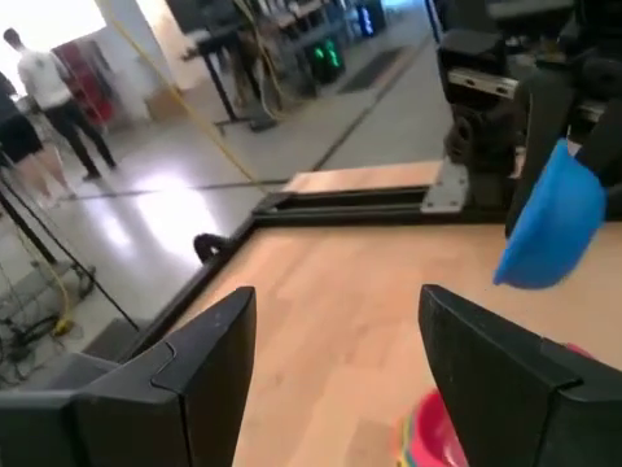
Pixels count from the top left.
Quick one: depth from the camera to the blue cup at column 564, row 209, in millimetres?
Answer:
142mm from the camera.
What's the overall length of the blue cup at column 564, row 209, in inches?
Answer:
Roughly 1.9in.
